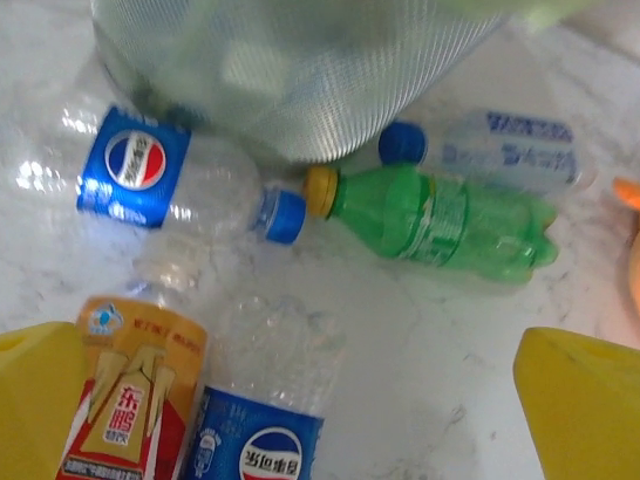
Prompt: To wedge a folded napkin into the gap between the green bottle at <451, 223> and the Pepsi bottle at <123, 166>, which side of the Pepsi bottle at <123, 166> should it go against, from the camera's view: left or right?
Response: right

Prompt: Does moving the Pepsi bottle at <123, 166> a short way to the left in the image take it farther from the green bottle at <451, 223>?
Response: yes

